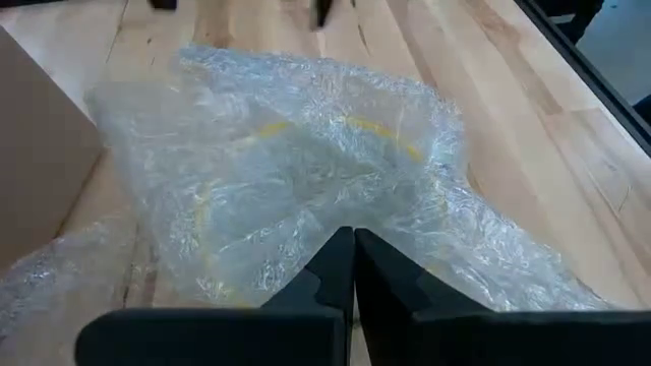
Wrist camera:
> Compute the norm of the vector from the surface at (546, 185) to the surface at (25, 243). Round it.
38 cm
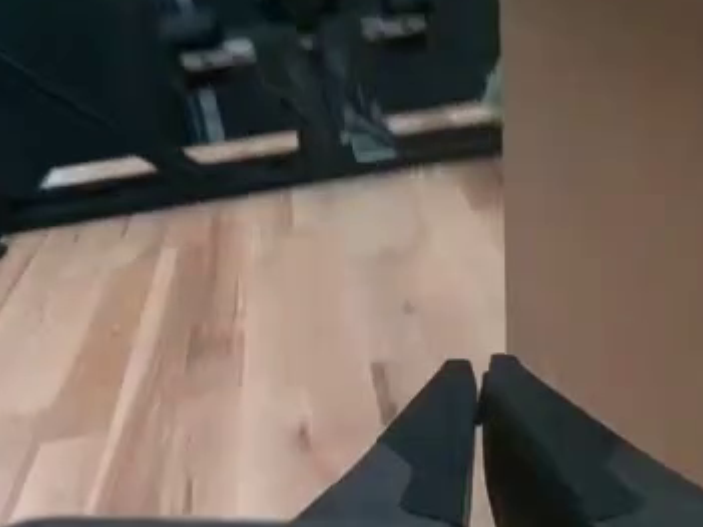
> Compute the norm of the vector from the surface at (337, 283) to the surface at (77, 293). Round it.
24 cm
